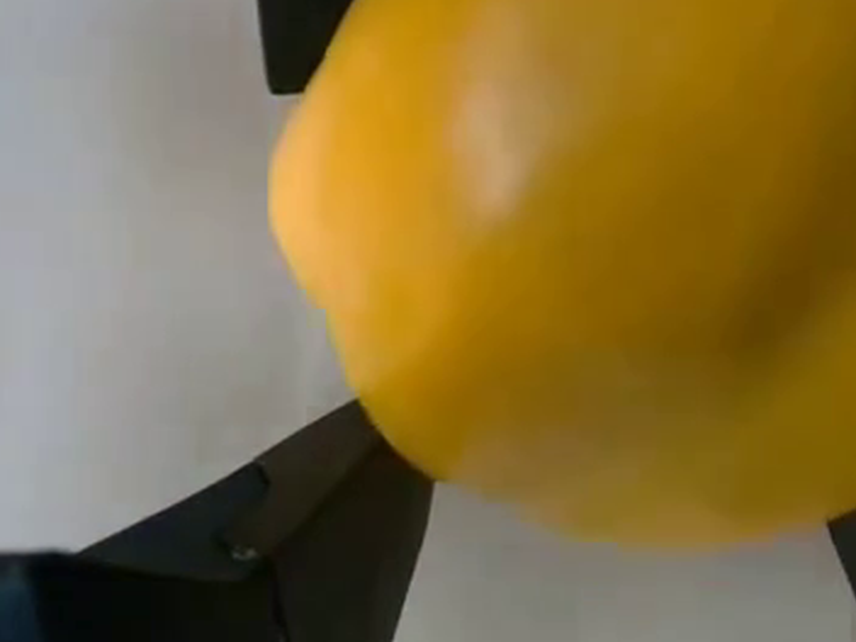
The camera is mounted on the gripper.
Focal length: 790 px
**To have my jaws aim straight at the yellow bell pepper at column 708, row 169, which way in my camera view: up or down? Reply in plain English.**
The answer is up.

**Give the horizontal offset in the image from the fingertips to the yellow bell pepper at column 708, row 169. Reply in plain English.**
0.2 centimeters to the right to line up with the yellow bell pepper at column 708, row 169.

